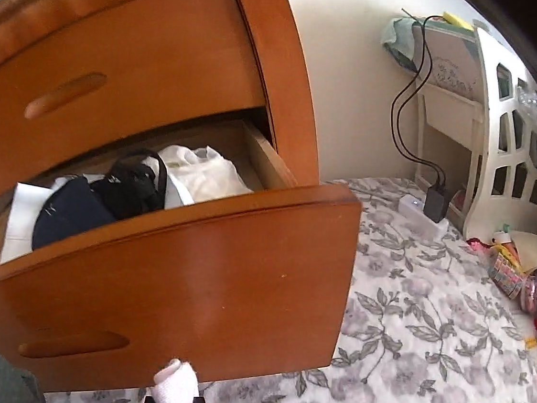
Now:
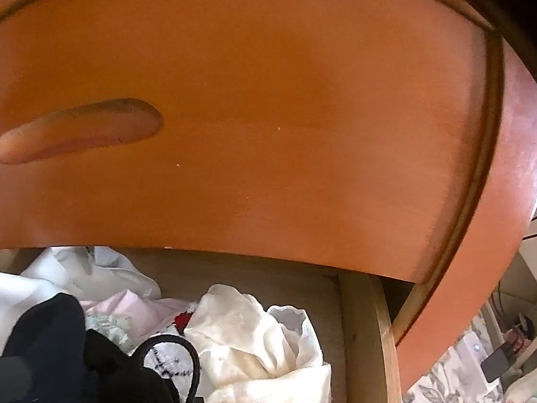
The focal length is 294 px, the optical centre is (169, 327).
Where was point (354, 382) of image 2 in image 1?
[266, 185]
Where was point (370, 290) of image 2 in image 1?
[252, 135]
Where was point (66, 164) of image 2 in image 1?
[66, 109]
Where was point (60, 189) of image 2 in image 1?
[63, 123]
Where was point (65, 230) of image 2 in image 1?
[67, 148]
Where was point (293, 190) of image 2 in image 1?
[170, 86]
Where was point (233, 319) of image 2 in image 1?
[166, 155]
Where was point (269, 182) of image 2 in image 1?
[158, 86]
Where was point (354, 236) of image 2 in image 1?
[208, 95]
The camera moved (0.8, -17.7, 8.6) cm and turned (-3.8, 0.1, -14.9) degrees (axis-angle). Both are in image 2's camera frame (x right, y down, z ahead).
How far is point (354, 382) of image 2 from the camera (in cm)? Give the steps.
Match in image 1: (266, 185)
Lens distortion: too large to triangulate
Depth ≈ 17.9 cm
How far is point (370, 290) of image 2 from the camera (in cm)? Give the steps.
Match in image 1: (252, 135)
Lens distortion: too large to triangulate
Depth ≈ 17.0 cm
